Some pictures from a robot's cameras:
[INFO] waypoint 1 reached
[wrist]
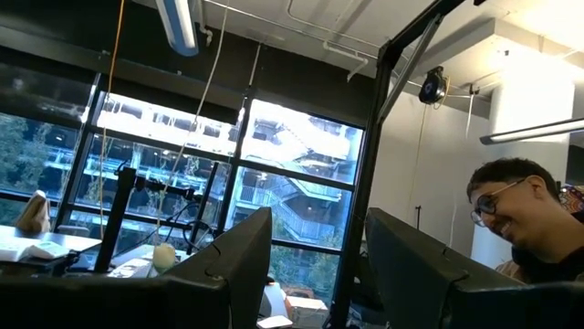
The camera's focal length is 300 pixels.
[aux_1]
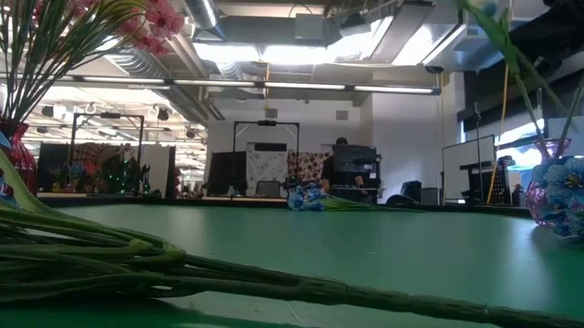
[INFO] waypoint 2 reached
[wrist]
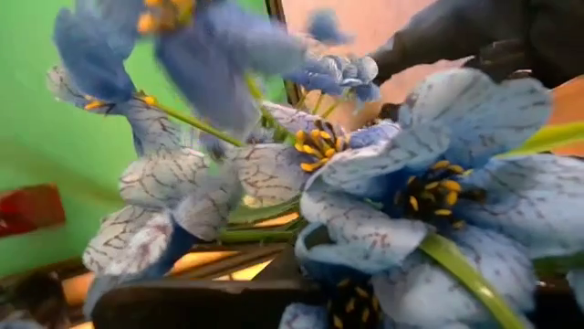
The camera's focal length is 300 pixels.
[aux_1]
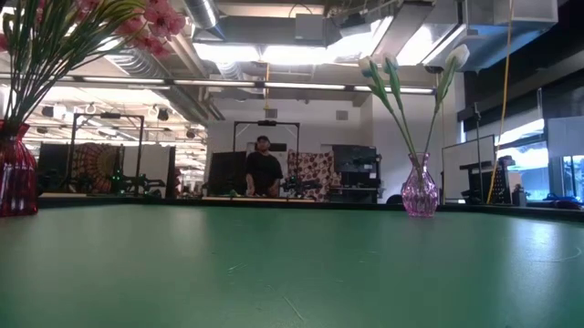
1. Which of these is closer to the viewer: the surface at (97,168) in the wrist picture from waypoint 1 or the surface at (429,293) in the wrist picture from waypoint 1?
the surface at (429,293) in the wrist picture from waypoint 1
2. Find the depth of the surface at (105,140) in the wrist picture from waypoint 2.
0.36 m
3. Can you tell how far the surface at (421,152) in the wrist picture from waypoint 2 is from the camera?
0.07 m
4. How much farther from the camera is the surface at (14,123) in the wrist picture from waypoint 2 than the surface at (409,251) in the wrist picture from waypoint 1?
0.26 m
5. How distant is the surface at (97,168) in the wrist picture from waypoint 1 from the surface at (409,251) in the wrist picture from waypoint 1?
3.74 m
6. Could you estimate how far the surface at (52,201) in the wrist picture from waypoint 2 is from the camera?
0.33 m
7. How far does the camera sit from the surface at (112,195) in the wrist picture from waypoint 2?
0.37 m
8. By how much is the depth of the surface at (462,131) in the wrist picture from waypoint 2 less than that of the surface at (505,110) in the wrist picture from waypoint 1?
3.12 m
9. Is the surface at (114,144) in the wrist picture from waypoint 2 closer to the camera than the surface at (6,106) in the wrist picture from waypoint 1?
yes
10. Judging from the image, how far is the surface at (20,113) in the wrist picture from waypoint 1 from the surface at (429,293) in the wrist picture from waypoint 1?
4.06 m
